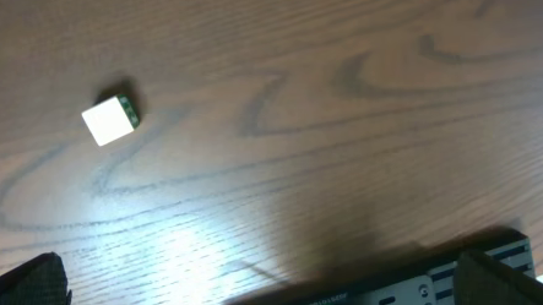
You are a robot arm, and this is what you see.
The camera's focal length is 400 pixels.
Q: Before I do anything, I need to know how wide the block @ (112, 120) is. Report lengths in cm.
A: 3.7 centimeters
